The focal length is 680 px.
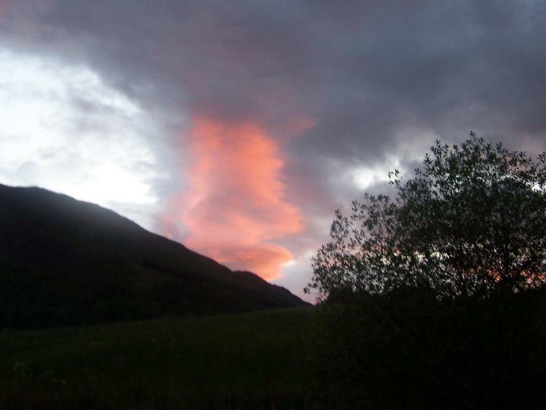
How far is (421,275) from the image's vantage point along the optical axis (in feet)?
36.8

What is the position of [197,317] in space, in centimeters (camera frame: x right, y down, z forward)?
(-562, 841, 5080)

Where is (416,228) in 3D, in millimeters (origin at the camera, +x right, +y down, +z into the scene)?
(2418, 401, 11445)

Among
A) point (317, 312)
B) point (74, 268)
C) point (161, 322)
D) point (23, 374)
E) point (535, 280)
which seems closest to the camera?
point (535, 280)

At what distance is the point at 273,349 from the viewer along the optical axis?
31513 millimetres

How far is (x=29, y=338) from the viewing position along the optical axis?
1746 inches

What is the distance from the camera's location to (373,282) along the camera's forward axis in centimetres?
1189

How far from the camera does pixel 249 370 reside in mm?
27981

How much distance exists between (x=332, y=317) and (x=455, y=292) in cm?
246

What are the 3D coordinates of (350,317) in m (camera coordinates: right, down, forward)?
(1.38, 2.00, 12.06)

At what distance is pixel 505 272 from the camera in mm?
10780

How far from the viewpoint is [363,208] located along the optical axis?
12.6m

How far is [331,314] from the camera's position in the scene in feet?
41.0

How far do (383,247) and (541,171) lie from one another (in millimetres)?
2931

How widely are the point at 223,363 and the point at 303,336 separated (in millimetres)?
15094

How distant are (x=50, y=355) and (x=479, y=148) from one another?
2818 centimetres

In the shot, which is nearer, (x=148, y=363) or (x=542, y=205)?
(x=542, y=205)

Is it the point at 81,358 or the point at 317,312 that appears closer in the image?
the point at 317,312

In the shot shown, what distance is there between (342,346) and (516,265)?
3.28 m

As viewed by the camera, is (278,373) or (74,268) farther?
(74,268)

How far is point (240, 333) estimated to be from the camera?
37665mm

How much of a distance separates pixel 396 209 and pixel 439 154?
1.25 metres

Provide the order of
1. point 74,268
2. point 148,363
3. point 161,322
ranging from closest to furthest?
point 148,363, point 161,322, point 74,268
